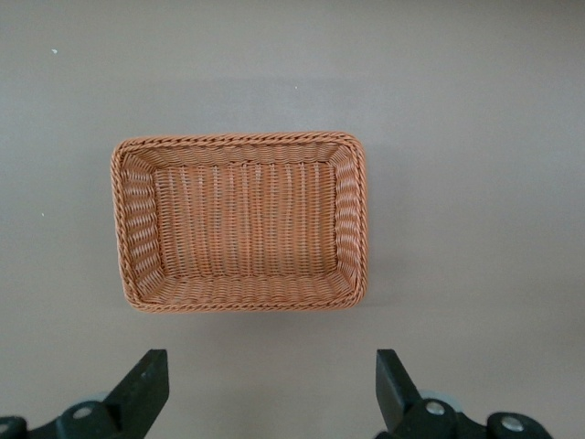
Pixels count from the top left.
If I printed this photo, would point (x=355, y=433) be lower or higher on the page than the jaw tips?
Lower.
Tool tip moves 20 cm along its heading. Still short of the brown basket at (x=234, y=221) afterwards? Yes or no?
Yes.
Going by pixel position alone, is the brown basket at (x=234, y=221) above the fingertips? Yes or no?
Yes.
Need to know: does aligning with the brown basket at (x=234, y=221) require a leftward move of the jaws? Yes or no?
Yes.
